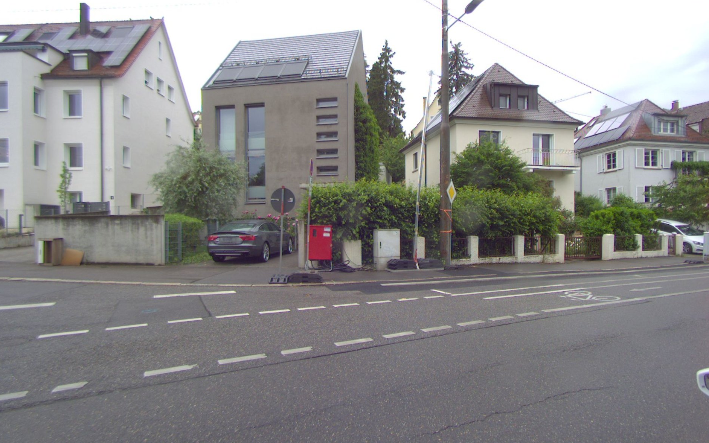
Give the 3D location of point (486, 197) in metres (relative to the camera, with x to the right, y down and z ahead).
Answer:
(5.01, -0.87, 14.04)

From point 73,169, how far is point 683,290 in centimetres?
2809

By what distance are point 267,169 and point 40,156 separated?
14.5 meters

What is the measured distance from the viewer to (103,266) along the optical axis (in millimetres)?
10519

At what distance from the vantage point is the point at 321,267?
10787 millimetres

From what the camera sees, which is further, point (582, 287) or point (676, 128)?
point (676, 128)

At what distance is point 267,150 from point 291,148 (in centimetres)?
131

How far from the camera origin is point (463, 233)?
13.7 meters

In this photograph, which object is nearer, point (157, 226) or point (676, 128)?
point (157, 226)

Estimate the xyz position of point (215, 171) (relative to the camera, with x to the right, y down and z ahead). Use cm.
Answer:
(-557, -194, 1494)

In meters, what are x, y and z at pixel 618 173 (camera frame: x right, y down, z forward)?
(22.66, -3.95, 31.85)

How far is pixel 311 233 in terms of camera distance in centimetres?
1071

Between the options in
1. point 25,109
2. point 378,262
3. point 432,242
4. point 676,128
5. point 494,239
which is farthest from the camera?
point 676,128

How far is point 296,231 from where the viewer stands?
11267 millimetres

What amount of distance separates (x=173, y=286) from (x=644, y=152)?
40.8m

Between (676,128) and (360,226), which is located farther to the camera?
(676,128)

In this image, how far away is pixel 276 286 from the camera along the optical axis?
8144 mm

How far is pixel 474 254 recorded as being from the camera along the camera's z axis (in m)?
13.5

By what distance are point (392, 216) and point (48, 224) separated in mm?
10968

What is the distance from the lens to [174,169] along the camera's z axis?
1511 centimetres

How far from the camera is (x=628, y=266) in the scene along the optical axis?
14145 mm

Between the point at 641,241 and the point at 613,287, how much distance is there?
1282cm

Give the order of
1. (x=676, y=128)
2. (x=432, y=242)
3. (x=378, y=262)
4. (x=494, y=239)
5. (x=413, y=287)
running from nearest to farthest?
1. (x=413, y=287)
2. (x=378, y=262)
3. (x=432, y=242)
4. (x=494, y=239)
5. (x=676, y=128)
